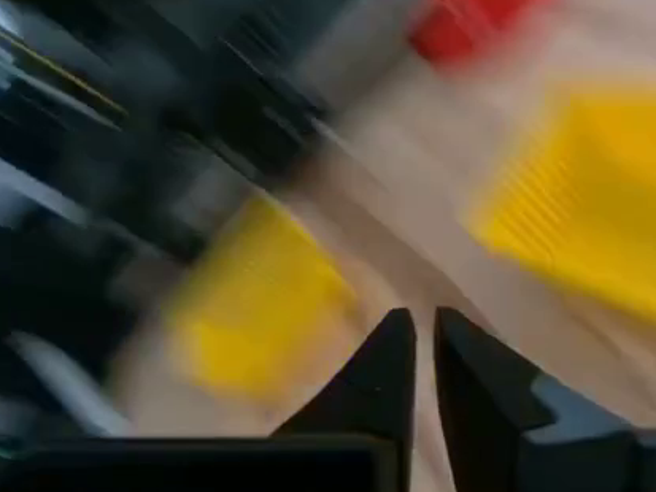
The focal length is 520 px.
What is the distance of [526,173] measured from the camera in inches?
11.76

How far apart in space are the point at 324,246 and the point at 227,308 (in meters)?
0.124

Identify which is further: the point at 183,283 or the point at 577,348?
the point at 183,283

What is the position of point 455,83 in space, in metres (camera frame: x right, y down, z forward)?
(0.114, -0.145, 0.445)

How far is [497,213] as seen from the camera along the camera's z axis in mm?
293

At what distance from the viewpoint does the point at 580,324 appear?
0.266 m

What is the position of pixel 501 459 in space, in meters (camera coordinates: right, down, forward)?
(0.022, 0.027, 0.062)

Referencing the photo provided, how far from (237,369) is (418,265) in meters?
0.182

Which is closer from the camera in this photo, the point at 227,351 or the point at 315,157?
the point at 227,351

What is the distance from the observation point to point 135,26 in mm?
553

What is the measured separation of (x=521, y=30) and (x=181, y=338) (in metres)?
0.437

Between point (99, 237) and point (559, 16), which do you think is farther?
point (99, 237)

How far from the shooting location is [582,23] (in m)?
0.374

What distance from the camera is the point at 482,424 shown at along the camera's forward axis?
6.8 cm

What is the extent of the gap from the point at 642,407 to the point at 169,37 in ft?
1.786

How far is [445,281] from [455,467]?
26.7 cm

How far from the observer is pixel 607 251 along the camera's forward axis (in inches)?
10.68

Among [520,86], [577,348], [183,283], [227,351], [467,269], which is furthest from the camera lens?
[183,283]

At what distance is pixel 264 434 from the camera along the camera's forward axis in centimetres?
39.2

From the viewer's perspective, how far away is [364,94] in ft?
1.774

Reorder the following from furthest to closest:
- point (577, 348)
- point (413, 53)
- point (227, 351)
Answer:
point (413, 53) > point (227, 351) > point (577, 348)

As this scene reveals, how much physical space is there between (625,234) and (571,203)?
40 millimetres

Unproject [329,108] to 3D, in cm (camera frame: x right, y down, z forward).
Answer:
(0.3, -15.6, 57.9)
